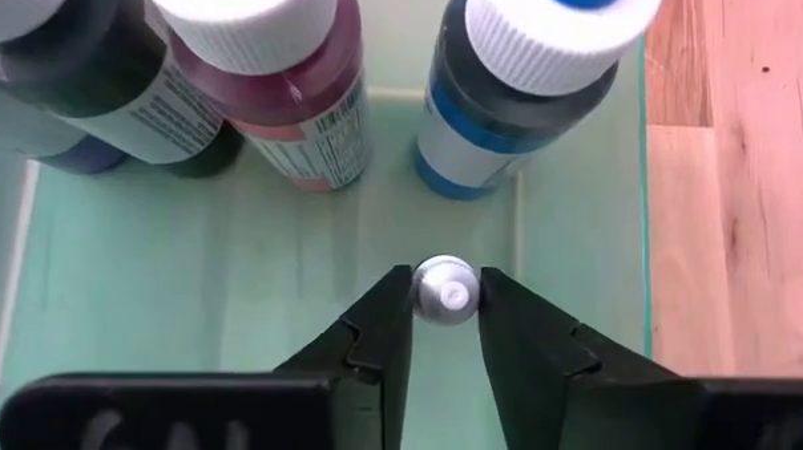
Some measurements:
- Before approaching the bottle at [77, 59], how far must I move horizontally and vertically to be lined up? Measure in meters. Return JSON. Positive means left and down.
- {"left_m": 0.068, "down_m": -0.056}
